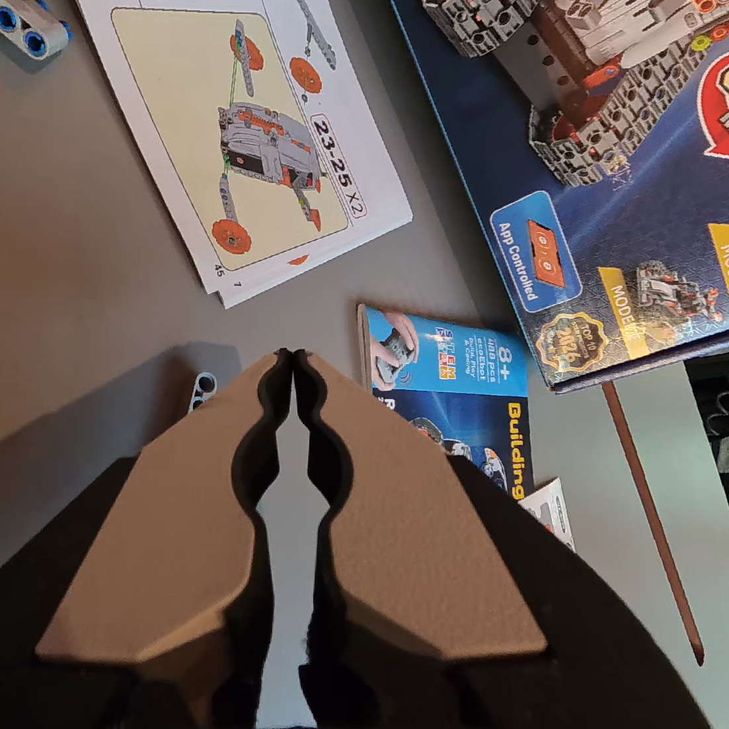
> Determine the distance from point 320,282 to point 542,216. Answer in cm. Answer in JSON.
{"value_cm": 11.4}
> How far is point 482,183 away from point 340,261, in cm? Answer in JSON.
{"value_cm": 8.5}
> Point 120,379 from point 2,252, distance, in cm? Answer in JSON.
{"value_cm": 4.6}
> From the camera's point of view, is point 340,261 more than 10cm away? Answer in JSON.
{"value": true}
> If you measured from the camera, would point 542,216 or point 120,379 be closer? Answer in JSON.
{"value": "point 120,379"}
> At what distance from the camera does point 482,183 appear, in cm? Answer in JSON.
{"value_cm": 26.7}
